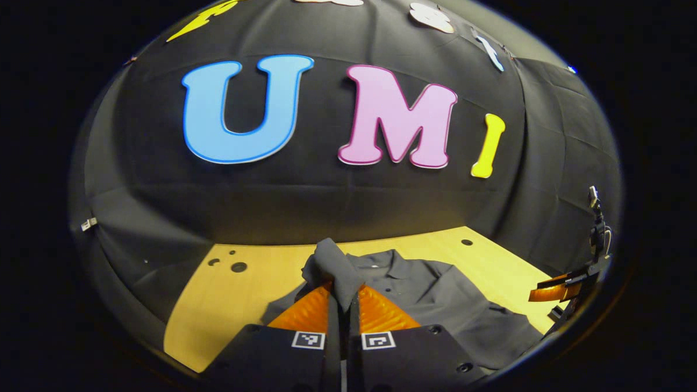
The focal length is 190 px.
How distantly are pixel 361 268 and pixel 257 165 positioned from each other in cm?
41.9

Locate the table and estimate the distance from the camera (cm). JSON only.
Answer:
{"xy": [235, 296], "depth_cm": 33.5}

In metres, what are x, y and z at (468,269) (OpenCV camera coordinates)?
(0.397, 0.270, 0.471)

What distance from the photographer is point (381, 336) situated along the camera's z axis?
0.057 m

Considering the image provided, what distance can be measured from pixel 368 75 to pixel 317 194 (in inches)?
15.14

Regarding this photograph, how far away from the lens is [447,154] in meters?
0.524

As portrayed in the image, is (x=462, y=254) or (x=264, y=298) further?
(x=462, y=254)

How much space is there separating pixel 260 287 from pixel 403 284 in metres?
0.382

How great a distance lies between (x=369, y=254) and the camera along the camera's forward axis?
1.844ft

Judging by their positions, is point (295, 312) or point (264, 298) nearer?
point (295, 312)

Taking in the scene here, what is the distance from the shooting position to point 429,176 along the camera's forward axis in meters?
0.546

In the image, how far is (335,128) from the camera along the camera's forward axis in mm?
417

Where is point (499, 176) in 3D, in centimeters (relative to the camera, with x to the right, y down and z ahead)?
(71.1, -10.9, 65.7)

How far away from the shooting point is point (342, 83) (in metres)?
0.369

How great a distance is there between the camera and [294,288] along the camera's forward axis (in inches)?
16.21

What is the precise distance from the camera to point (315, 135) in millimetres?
413

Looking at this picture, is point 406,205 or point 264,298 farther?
point 406,205

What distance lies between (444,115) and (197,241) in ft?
3.125
